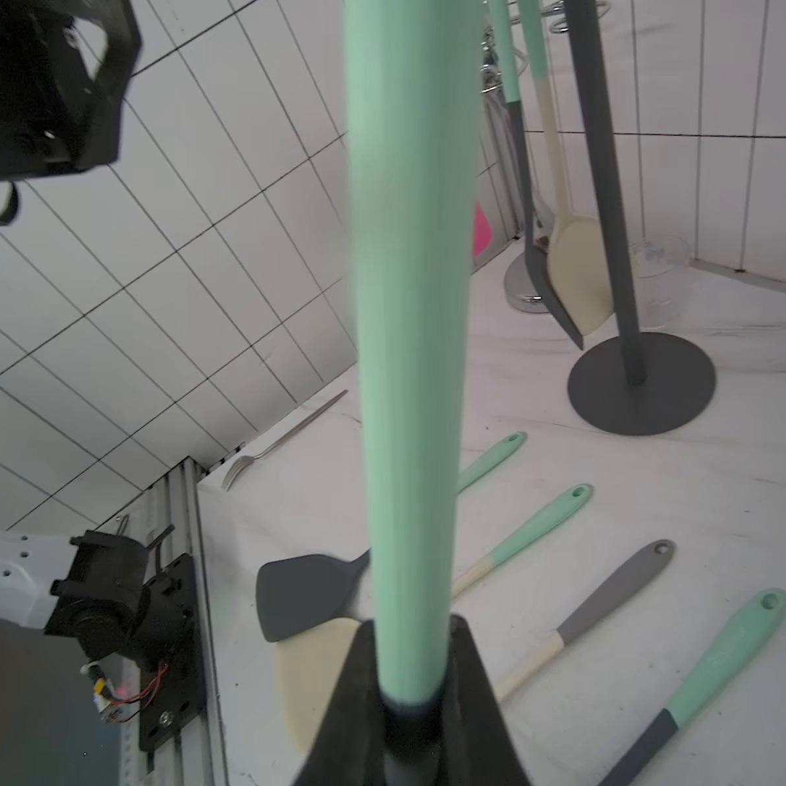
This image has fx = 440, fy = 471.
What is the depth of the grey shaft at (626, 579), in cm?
35.3
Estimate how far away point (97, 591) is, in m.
0.412
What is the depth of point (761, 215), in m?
0.480
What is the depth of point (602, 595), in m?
0.351
